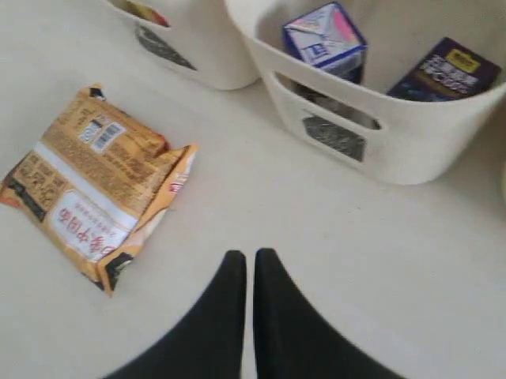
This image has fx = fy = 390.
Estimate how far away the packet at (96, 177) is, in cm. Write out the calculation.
True size ≈ 12.7 cm
Edge pixels: (54, 242), (134, 119)
Size in the image = √((134 - 54)² + (242 - 119)²) = 147 px
Depth = focal length · true size / size in the image = 390 · 12.7 / 147 = 33.7 cm
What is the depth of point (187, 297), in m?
0.326
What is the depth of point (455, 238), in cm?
29.8
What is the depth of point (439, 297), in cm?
28.5
